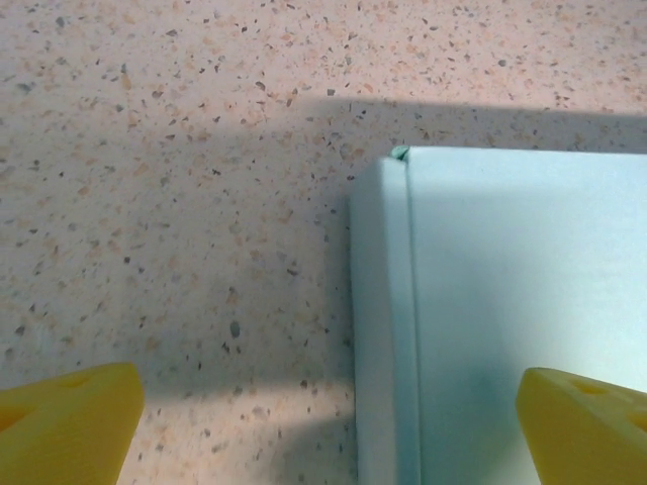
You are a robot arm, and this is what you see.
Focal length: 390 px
<question>what depth is the spot at 39,274 at
Answer in centimetres. No need to be exact. Answer in a sentence.</question>
<answer>The spot at 39,274 sits 12 cm from the camera.</answer>
<question>Estimate the distance between the camera and the spot at 34,457. Answer in centimetres. No need to be exact. Answer in a sentence.</question>
<answer>The estimated depth of the spot at 34,457 from the camera is 6 cm.</answer>
<question>Could you estimate how far the spot at 275,464 is from the camera (centimetres)? No need to be exact. Answer in a sentence.</question>
<answer>The camera sees the spot at 275,464 at a depth of 13 cm.</answer>
<question>How far is the spot at 240,98 from me, looking through this camera (centimetres)? No need to be exact. Answer in a sentence.</question>
<answer>The spot at 240,98 sits 14 cm from the camera.</answer>
<question>Kindly provide the distance between the spot at 240,98 and the spot at 120,104. Answer in centimetres. No need to be exact. Answer in a sentence.</question>
<answer>The estimated distance from the spot at 120,104 to the spot at 240,98 is 4 cm.</answer>
